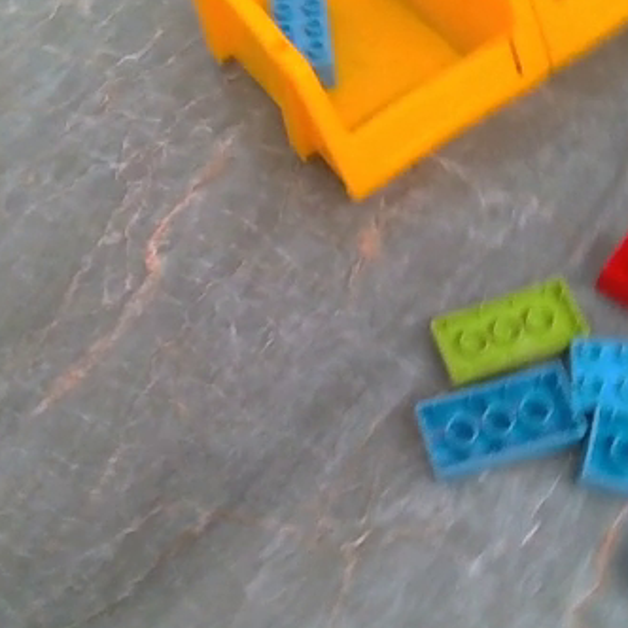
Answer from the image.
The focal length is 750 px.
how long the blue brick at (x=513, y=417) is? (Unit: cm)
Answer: 6
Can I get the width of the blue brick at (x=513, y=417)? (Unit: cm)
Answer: 3
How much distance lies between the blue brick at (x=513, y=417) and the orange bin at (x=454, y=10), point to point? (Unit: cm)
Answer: 23
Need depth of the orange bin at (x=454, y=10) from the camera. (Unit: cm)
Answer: 39
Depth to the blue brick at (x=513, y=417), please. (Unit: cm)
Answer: 31
